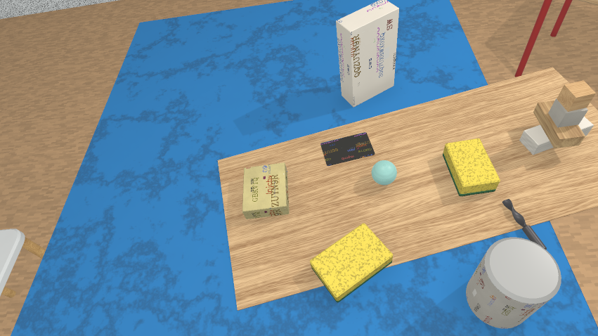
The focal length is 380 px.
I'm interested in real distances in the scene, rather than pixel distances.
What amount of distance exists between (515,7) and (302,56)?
1908 millimetres

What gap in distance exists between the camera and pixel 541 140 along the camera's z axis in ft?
1.949

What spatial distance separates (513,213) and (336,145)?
11.57 inches

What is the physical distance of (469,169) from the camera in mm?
577

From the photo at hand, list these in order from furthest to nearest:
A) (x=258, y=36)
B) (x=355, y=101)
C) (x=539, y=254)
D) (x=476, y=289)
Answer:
(x=258, y=36) > (x=355, y=101) > (x=476, y=289) > (x=539, y=254)

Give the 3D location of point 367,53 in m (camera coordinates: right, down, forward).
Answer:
(0.117, -0.196, 0.651)

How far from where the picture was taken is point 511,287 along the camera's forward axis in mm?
396

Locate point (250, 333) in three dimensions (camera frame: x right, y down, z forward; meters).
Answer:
(-0.065, 0.223, 0.514)

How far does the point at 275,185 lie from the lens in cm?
61.8

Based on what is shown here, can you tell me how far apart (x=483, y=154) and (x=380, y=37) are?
0.832 ft

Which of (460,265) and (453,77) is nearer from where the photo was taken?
(460,265)

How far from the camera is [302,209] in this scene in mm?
614

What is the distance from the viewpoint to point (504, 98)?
0.688m

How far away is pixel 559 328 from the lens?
0.464 m

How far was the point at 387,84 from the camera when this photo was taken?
73.7 cm

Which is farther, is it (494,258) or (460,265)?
(460,265)

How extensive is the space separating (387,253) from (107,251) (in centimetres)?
44.7
